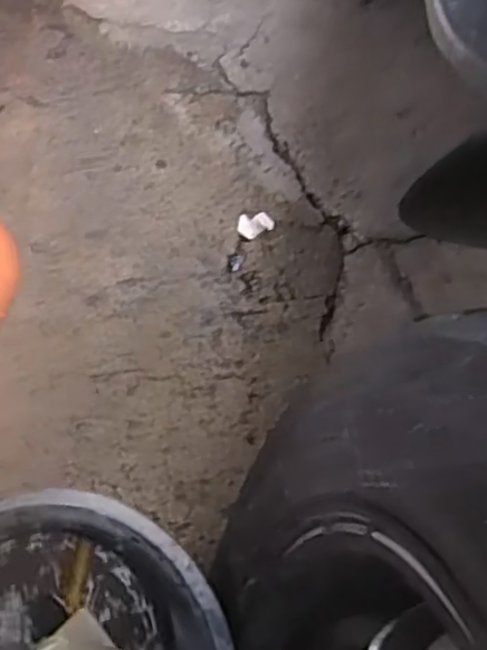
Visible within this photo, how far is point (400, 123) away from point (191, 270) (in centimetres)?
33.9

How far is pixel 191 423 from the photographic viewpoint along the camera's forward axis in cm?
79.1

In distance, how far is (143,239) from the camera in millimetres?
840

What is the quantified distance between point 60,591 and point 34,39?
665mm

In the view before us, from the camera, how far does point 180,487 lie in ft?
2.539

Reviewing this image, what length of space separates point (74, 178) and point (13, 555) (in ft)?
1.408

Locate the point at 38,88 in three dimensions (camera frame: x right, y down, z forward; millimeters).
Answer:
(-263, -304, 867)

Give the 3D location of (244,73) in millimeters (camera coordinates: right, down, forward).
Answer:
(-1, -335, 930)

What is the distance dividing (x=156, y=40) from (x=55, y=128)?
189 mm

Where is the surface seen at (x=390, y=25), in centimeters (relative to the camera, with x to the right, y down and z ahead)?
(19.5, -40.9, 97.4)

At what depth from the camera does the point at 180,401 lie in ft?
2.608

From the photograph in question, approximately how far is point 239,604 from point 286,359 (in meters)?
0.313

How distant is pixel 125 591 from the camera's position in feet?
2.289

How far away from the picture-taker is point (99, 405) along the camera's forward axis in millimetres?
775

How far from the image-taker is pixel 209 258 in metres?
0.852

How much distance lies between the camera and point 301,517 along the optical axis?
0.484 meters

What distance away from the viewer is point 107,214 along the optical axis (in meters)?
0.838

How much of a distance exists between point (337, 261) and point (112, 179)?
28.9cm
